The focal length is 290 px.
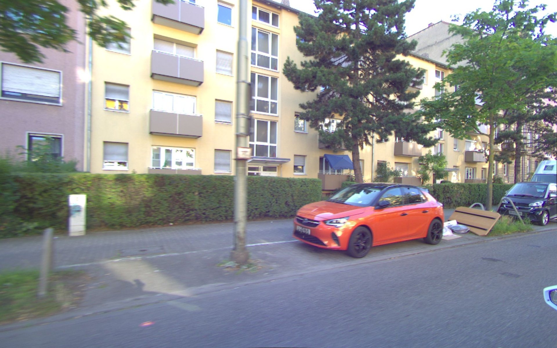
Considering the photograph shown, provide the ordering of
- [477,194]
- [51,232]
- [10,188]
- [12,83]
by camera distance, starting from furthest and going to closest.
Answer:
[477,194], [12,83], [51,232], [10,188]

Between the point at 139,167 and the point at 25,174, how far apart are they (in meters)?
7.81

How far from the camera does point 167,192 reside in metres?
8.10

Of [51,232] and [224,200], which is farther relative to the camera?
[224,200]

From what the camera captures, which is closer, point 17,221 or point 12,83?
point 17,221

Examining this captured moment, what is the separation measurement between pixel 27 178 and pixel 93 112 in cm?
786

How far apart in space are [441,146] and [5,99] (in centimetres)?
3173

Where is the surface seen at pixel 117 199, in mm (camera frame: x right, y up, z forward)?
(-4309, -602, 7561)

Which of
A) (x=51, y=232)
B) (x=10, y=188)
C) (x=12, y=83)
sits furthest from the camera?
(x=12, y=83)

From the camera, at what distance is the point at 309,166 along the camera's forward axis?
774 inches

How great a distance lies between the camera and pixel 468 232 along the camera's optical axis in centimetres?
830

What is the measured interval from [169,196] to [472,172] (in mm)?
32716

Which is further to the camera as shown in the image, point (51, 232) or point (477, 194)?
point (477, 194)

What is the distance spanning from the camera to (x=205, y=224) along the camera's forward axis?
27.7 ft

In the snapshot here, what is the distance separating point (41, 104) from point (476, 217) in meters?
17.4

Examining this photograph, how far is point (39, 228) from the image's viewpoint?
6964mm

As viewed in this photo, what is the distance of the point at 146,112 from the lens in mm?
14489

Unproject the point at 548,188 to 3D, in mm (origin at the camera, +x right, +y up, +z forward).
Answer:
(10810, -501, 11534)

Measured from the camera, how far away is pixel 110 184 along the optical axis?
739 centimetres

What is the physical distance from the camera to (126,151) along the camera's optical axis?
1411cm

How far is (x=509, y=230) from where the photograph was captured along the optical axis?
8.77 meters

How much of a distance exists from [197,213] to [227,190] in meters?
1.11

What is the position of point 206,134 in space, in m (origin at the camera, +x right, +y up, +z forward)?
(-4.15, 2.26, 16.07)
